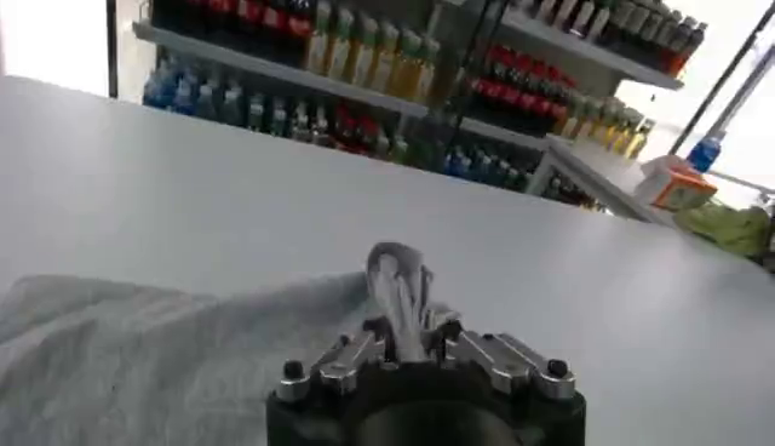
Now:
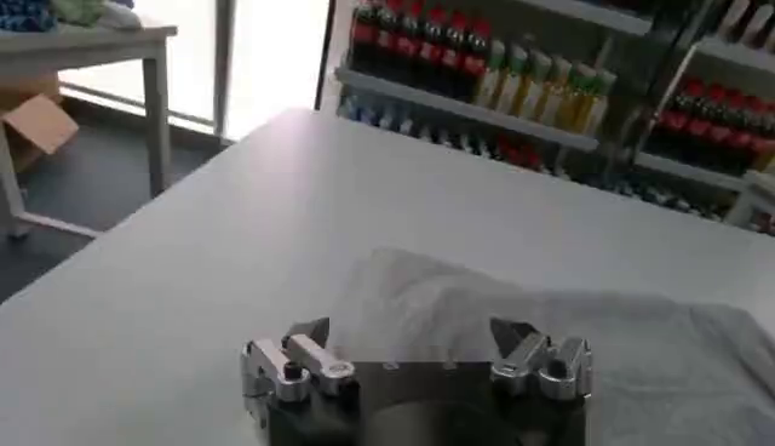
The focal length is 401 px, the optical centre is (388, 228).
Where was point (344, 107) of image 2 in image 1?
[157, 73]
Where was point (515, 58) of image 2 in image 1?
[342, 22]
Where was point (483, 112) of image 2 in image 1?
[314, 78]
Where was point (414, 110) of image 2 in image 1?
[242, 76]
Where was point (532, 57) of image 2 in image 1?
[359, 22]
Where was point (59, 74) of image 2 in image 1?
out of view
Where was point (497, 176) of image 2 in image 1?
[281, 158]
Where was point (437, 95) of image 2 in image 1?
[261, 59]
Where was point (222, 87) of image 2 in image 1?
out of view
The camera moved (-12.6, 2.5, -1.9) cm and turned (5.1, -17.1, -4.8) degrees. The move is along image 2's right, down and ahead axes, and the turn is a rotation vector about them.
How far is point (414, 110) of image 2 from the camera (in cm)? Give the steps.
Same point in image 1: (242, 76)
Lens distortion: small
Without the rotation = (242, 76) rotated by (-5.1, 17.1, 4.8) degrees = (380, 117)
Shift in x = 380 - 414 = -34 px
Pixels from centre = 380 - 388 = -8 px
Depth = (focal length * move right - pixels from centre * move ahead) / shift = (401 * (-12.6) - (-8) * (-1.9)) / (-34) = (-5052.6 - 15.2) / (-34) = -5067.8 / (-34) = 149.1 cm
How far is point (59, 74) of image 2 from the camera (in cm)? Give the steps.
Same point in image 1: out of view, so can't triangulate
Depth by eye: about 209.6 cm
